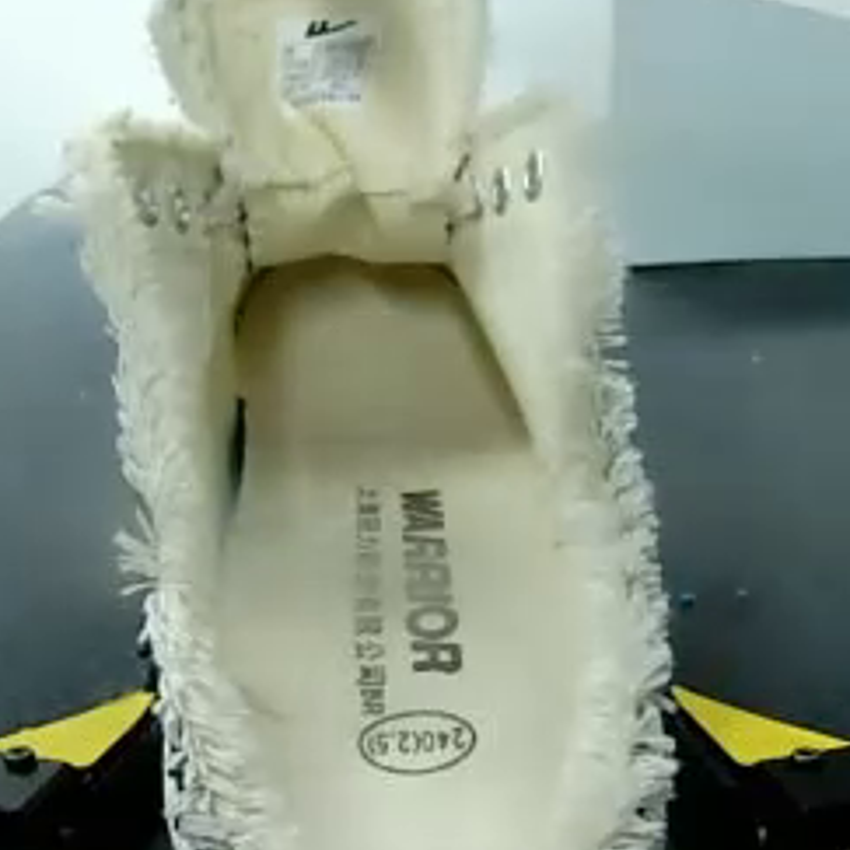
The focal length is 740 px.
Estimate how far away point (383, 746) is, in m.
0.105
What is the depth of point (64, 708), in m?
0.131
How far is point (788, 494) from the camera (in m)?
0.188
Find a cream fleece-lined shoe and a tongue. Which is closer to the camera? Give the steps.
Cream fleece-lined shoe: pixel (358, 278), depth ≈ 19.2 cm
Tongue: pixel (334, 68), depth ≈ 16.1 cm
Comparison: 16.1 < 19.2
Closer to the camera: tongue
